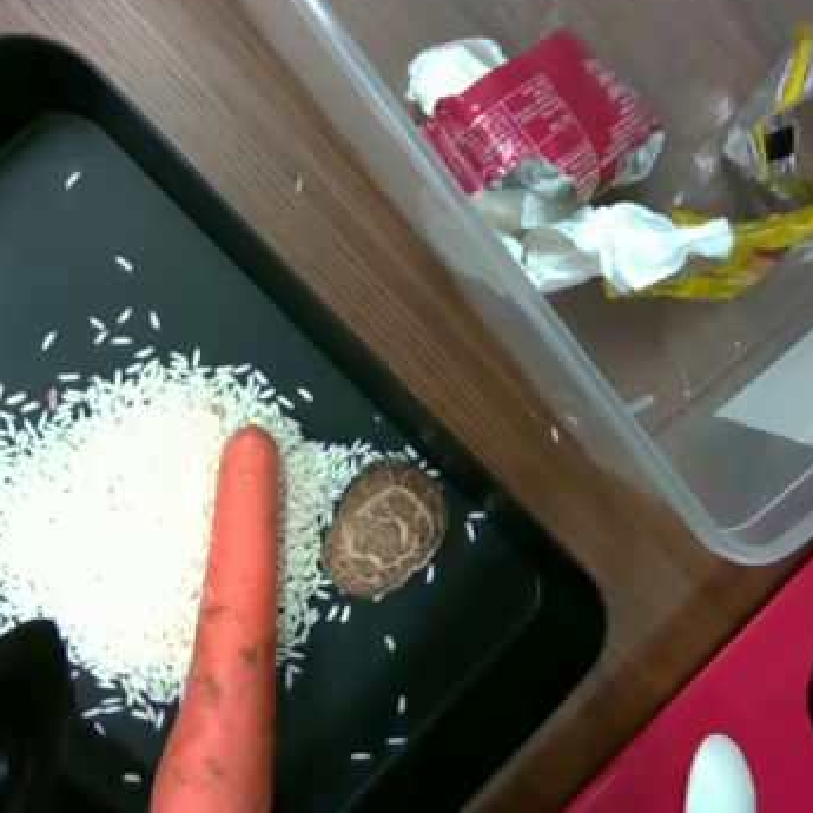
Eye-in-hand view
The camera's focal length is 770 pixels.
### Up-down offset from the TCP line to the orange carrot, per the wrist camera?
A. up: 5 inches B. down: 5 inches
B

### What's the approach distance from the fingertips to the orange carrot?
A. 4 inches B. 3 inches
A

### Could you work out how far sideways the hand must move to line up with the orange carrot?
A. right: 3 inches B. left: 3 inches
B

